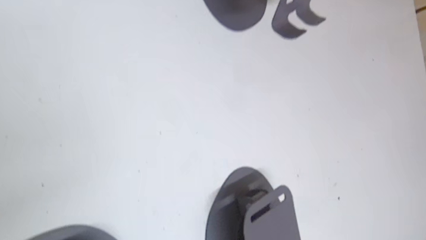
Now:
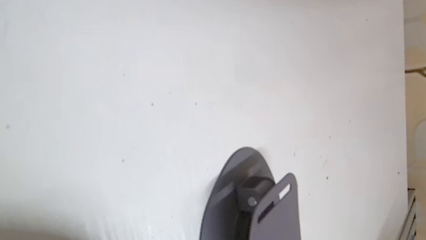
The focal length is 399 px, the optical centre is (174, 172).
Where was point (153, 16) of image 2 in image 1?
[158, 72]
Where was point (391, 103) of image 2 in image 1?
[415, 133]
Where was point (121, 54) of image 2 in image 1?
[135, 99]
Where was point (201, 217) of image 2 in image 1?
[206, 219]
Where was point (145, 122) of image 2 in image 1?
[155, 145]
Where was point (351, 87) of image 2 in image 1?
[360, 118]
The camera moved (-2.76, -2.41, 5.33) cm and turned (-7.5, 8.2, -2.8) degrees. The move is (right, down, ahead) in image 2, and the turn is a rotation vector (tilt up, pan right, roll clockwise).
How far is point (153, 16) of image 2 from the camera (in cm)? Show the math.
Match in image 1: (158, 72)
Lens distortion: small, but non-square pixels can throw off triangulation
Depth ≈ 14.9 cm
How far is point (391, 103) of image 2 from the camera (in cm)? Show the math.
Match in image 1: (415, 133)
Lens distortion: small, but non-square pixels can throw off triangulation
Depth ≈ 48.3 cm
